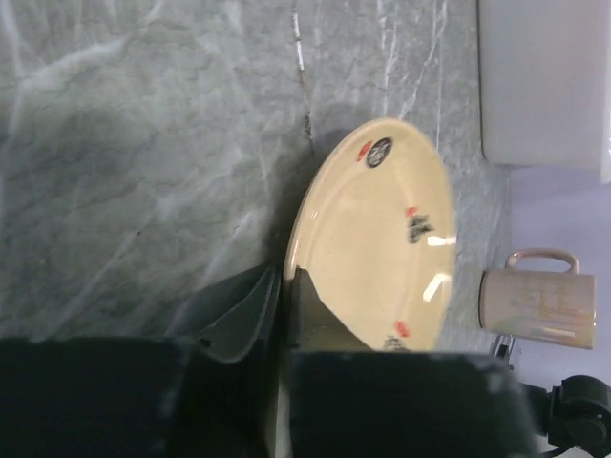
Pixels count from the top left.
Is it the case that the spot at 567,421 lies farther from the camera than the spot at 357,65? Answer yes or no.
yes

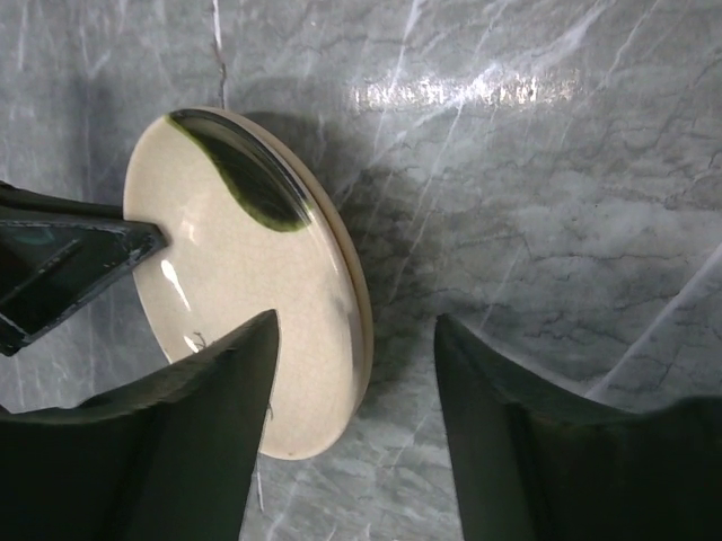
Is it the case that the spot at 452,443 lies farther from the camera than the spot at 526,256? Answer yes or no.
no

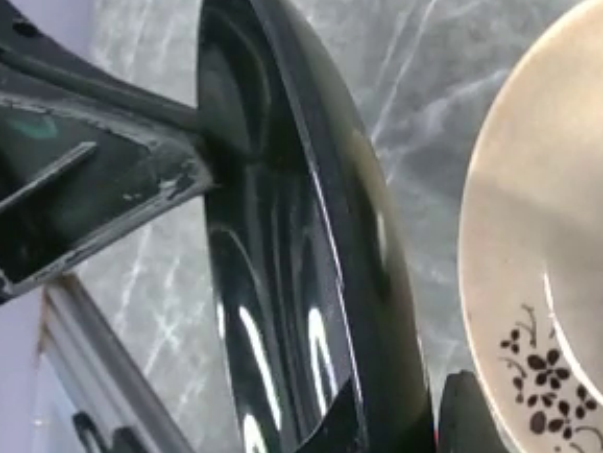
Is it the case that the spot at 543,142 lies farther from the camera than the spot at 378,376? Answer yes or no.
yes

